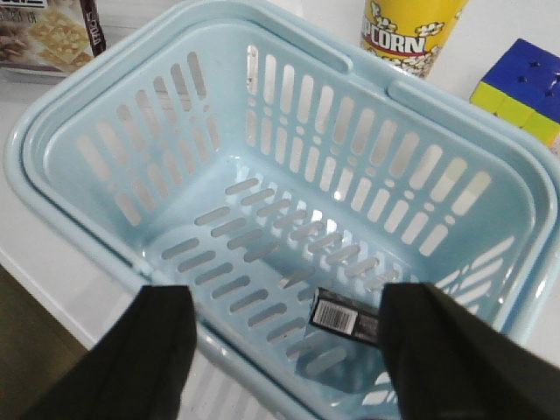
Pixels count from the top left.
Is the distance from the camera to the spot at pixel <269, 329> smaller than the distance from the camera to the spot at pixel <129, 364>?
no

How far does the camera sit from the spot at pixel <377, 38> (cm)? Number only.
47.2

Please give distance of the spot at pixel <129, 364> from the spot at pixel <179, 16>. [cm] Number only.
30.3

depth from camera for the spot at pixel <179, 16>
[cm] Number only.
32.8

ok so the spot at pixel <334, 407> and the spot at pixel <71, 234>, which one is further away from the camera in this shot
spot at pixel <334, 407>

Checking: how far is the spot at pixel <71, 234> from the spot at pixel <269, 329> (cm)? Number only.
20.9

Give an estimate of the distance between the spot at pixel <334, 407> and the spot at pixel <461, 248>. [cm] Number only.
16.7

